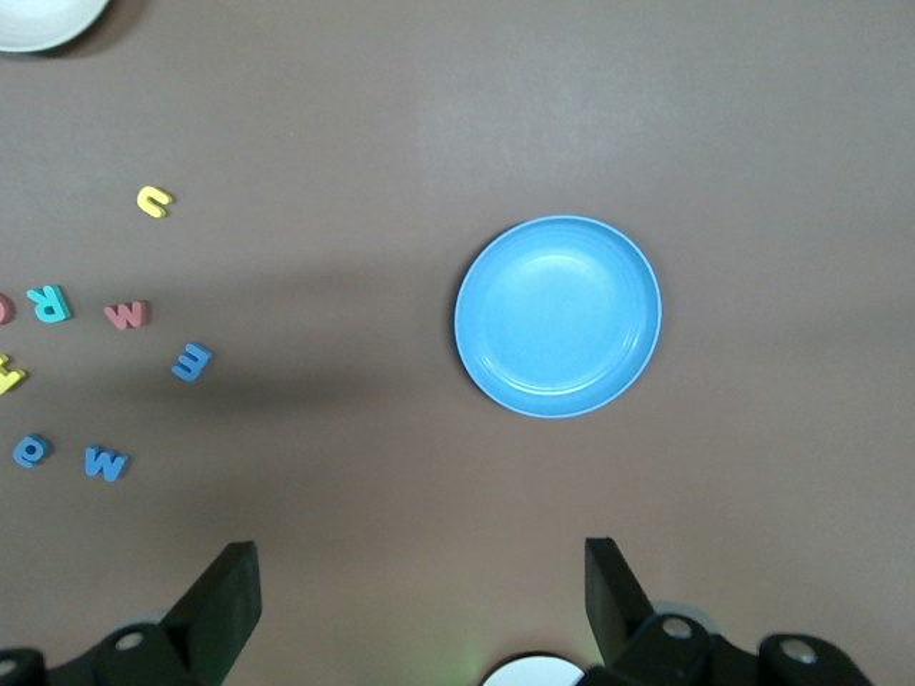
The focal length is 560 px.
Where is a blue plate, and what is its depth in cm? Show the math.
Location: (558, 313)
Opposite edges: (455, 316), (661, 316)
Span in the image = 661 - 455 = 206 px
Actual span ≈ 19.6 cm
Depth = focal length · actual span / span in the image = 560 · 19.6 / 206 = 53.3 cm
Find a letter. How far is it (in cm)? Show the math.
Location: (52, 307)
Opposite edges: (42, 289), (57, 322)
Span in the image = √((57 - 42)² + (322 - 289)²) = 36 px
Actual span ≈ 3.2 cm
Depth = focal length · actual span / span in the image = 560 · 3.2 / 36 = 49.8 cm
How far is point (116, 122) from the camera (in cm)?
48.3
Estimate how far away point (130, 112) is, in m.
0.481
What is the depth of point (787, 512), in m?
0.620
